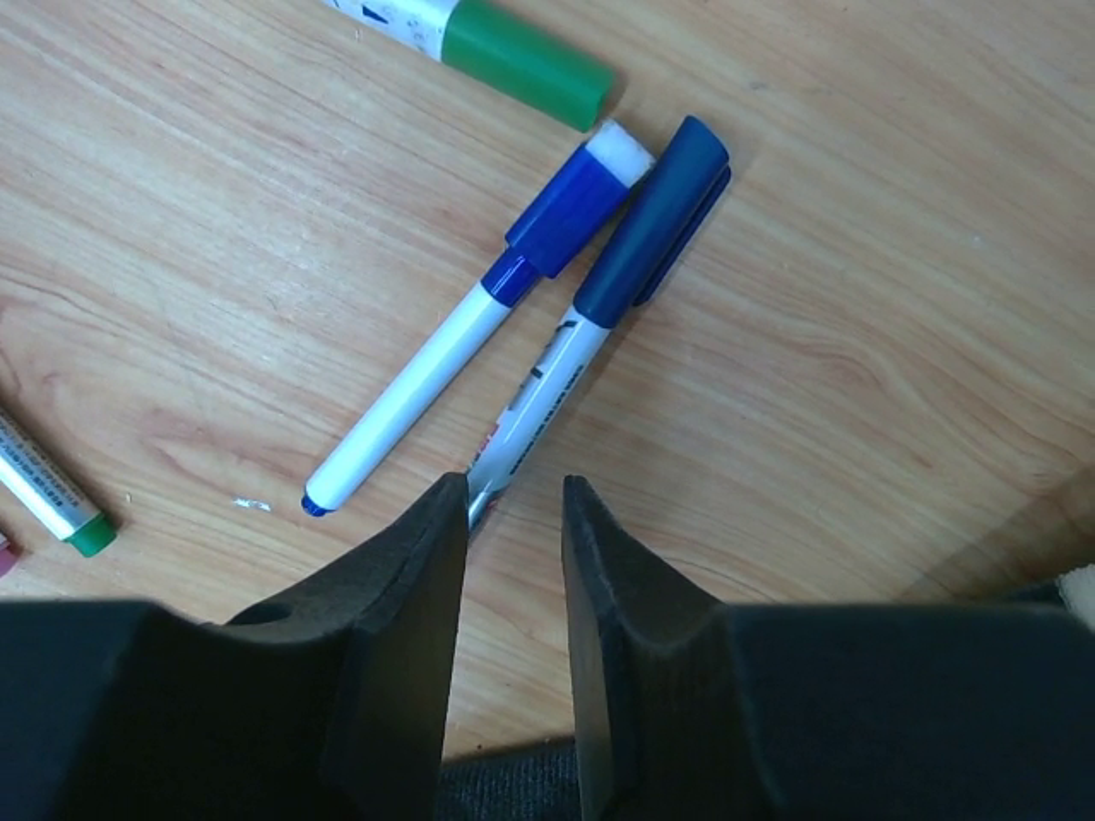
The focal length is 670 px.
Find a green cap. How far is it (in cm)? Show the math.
Location: (491, 47)
Opposite edges: (510, 94), (542, 32)
Apparent size = sqrt((542 - 510)^2 + (94 - 32)^2) = 70 px
Real size: about 1.2 cm
Depth = focal length * real size / apparent size = 670 * 1.2 / 70 = 11.5 cm
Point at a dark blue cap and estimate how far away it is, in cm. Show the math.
Location: (690, 178)
Opposite edges: (594, 323), (716, 136)
Apparent size = sqrt((716 - 594)^2 + (323 - 136)^2) = 223 px
Real size: about 4.1 cm
Depth = focal length * real size / apparent size = 670 * 4.1 / 223 = 12.3 cm
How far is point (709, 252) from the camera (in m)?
0.14
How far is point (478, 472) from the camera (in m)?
0.15
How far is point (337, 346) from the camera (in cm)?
15.1
